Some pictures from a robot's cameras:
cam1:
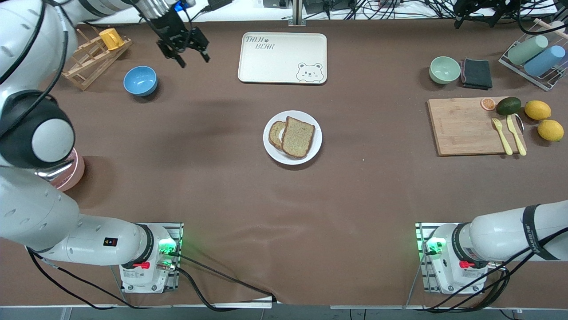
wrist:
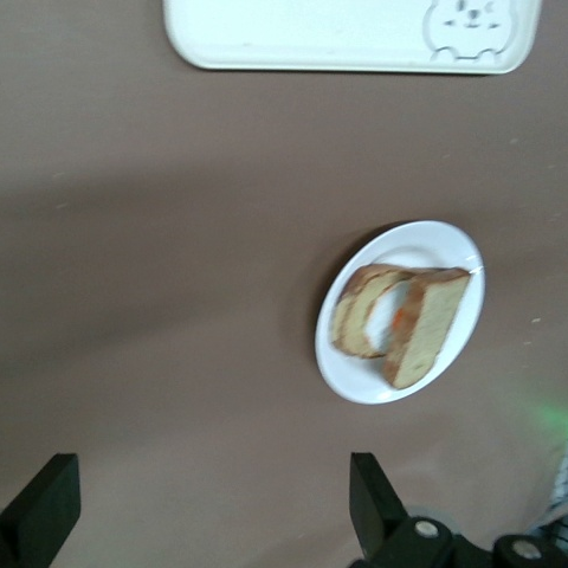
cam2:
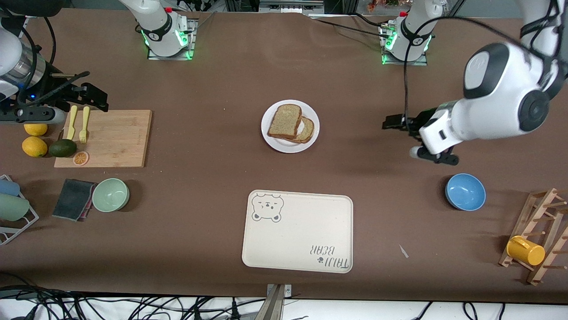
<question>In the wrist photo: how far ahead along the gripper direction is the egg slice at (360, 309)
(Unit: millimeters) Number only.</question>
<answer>320</answer>
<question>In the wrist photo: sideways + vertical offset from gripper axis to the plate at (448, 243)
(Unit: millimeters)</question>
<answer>236 right; 83 up</answer>
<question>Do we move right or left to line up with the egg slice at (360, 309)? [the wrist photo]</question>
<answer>right</answer>
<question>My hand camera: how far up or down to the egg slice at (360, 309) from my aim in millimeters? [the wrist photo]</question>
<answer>13 up</answer>
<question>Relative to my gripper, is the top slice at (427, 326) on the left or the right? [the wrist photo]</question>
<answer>right</answer>
